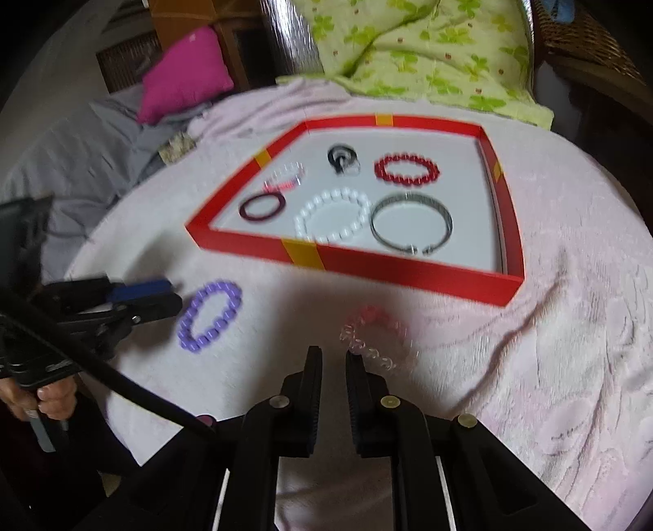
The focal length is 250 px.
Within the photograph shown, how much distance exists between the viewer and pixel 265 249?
0.18 meters

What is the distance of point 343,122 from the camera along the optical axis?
313mm

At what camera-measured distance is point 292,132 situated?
31.3 cm

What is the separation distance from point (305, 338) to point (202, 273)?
12.2 cm

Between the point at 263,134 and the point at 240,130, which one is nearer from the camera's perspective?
the point at 263,134

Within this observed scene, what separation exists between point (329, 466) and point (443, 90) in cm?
78.0

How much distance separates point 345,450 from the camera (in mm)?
108

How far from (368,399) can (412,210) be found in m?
0.16

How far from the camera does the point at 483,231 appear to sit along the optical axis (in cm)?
16.6

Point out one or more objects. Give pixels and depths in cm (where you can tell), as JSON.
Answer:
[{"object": "pink pillow", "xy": [183, 74]}, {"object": "tray", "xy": [367, 261], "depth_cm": 14.6}, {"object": "clear-and-pink bead bracelet", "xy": [373, 337]}]

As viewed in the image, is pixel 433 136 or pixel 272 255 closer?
pixel 272 255

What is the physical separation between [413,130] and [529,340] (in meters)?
0.30

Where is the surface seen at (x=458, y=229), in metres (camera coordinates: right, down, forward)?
(0.098, -0.045, 0.172)

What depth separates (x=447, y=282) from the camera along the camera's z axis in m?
0.14

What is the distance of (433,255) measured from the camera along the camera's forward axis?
16.2 cm

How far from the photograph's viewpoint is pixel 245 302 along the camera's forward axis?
17.4 centimetres

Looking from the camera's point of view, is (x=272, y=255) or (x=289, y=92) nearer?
(x=272, y=255)

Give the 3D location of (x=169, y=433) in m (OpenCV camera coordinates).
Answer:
(-0.113, 0.102, 0.126)
